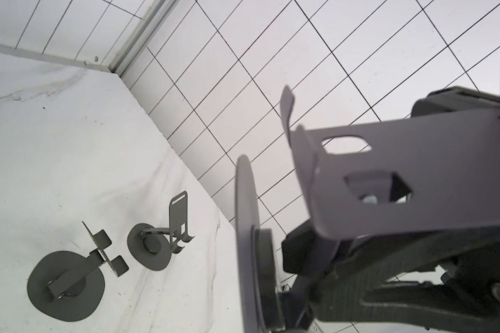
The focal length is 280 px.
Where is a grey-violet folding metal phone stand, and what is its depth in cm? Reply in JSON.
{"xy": [150, 248], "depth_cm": 45.6}
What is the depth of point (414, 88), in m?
0.576
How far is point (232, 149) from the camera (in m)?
0.717
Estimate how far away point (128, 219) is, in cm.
46.2
